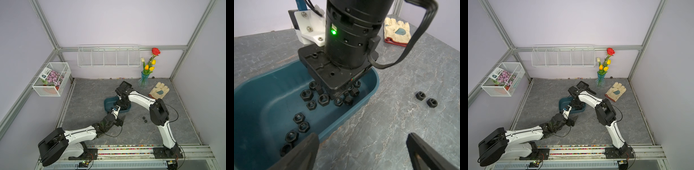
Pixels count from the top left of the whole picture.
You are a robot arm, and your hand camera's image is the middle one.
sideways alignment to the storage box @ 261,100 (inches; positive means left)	+8.0
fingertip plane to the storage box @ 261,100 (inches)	3.8
